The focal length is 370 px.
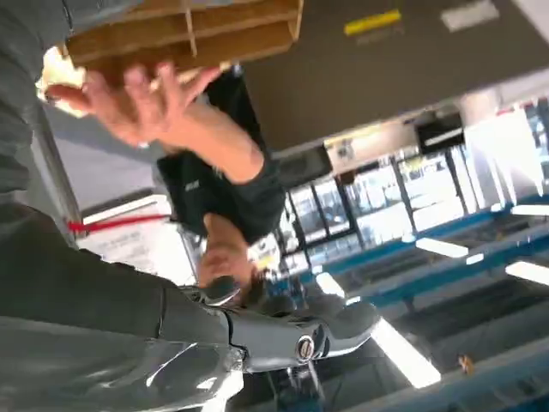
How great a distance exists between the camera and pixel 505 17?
42.9 cm

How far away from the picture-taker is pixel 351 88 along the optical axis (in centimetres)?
41.7

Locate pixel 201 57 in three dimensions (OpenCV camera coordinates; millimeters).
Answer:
(-65, -131, 330)

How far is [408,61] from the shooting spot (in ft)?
1.38

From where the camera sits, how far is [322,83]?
1.391ft

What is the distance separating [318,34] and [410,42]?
10.9 centimetres

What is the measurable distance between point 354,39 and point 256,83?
0.425ft

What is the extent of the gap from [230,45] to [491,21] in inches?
12.54

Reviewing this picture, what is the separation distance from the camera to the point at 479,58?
412mm

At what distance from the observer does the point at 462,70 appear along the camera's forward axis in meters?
0.41

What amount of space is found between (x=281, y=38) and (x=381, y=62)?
0.475 ft

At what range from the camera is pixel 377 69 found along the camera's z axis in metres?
0.42

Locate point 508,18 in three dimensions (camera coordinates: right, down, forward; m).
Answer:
(0.275, -0.221, 0.428)

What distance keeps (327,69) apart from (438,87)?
0.412 ft

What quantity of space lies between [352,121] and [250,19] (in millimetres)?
152

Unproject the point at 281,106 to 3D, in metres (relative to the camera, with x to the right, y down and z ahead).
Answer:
(0.008, -0.112, 0.419)

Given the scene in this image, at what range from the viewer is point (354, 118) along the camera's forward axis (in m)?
0.40

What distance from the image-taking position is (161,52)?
0.33 m
